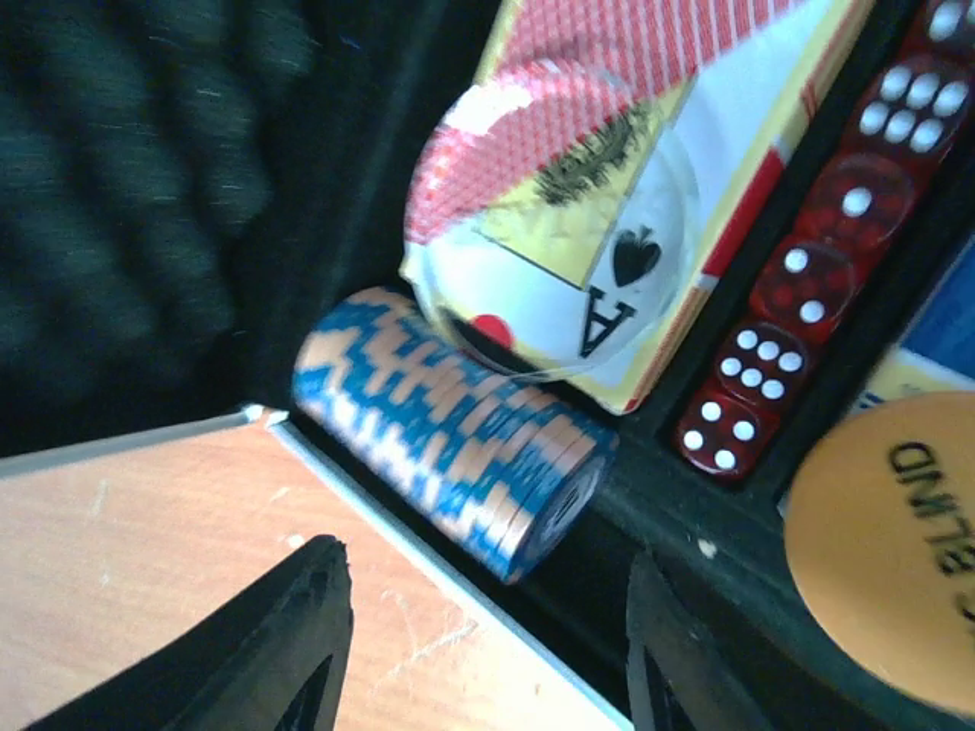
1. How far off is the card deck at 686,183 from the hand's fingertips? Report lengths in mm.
approximately 72 millimeters
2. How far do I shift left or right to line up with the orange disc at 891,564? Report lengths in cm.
right 6.0 centimeters
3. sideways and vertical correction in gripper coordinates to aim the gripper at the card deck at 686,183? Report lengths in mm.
right 33 millimeters; up 53 millimeters
